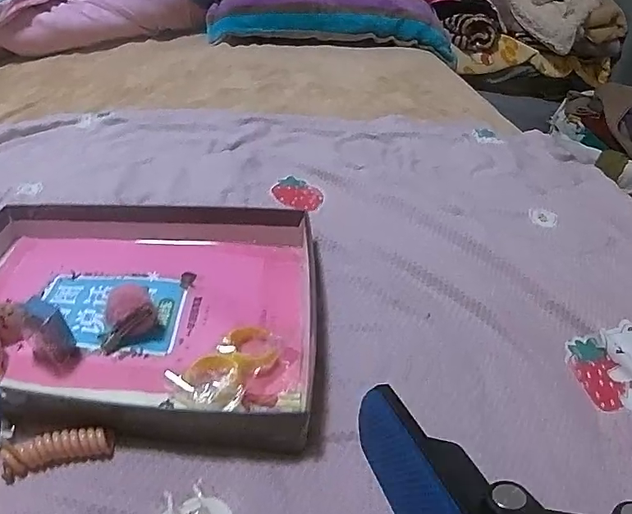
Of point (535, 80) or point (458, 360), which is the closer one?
point (458, 360)

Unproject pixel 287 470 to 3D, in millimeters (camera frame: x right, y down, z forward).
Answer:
(-12, 125, 280)

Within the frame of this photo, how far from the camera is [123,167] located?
0.564 meters

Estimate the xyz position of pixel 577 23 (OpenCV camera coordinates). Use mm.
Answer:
(933, -747, 1402)

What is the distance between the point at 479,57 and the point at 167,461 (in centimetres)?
160.0

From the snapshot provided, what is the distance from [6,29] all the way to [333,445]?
1.336m

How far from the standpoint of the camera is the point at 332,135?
68.0 centimetres

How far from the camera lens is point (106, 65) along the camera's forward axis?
1042 mm

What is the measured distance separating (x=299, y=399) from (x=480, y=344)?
0.148 m

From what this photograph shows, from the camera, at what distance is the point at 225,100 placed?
0.812 m

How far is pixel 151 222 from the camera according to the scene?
1.486 ft

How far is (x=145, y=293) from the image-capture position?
350mm

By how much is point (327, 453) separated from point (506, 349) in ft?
0.548

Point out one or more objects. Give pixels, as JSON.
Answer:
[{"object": "peach spiral hair tie", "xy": [57, 449]}]

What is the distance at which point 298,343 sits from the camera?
365mm

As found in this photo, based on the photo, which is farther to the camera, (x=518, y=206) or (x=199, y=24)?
(x=199, y=24)

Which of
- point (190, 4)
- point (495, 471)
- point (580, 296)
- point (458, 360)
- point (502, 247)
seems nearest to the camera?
point (495, 471)

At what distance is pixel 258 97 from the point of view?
0.829 meters
